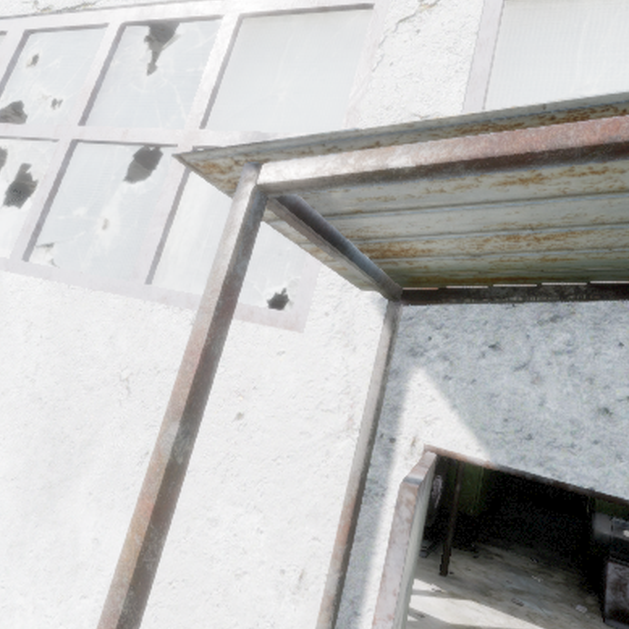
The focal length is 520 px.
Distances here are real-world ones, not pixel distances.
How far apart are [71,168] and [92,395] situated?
6.63 feet

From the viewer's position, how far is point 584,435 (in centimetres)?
230

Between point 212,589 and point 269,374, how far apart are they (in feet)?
3.59

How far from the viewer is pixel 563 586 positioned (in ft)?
29.7

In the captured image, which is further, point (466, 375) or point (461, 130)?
point (466, 375)

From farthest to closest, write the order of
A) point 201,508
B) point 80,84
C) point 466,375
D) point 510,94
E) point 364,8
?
point 80,84, point 510,94, point 364,8, point 201,508, point 466,375

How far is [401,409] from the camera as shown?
106 inches

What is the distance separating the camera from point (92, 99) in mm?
4429

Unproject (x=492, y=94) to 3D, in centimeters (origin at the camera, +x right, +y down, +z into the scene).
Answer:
(266, -327, 709)

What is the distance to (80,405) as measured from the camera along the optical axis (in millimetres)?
3608

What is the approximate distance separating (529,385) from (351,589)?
4.17 feet

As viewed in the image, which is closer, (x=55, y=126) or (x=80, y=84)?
(x=55, y=126)

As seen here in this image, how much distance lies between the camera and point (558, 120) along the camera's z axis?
1.08 m

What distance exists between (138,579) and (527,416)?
5.83 feet

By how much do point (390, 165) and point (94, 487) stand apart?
2.96 metres

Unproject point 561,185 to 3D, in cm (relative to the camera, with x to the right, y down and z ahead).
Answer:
(71, -37, 139)

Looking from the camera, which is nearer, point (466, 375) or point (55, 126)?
point (466, 375)

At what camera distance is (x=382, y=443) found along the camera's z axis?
2.70 m

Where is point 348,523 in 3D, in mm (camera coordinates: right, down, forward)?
(177, 948, 2565)

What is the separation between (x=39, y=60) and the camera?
10.0 meters

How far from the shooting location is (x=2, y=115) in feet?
45.4

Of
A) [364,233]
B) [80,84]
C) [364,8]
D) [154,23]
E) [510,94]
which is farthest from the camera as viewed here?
[80,84]

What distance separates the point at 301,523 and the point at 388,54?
111 inches
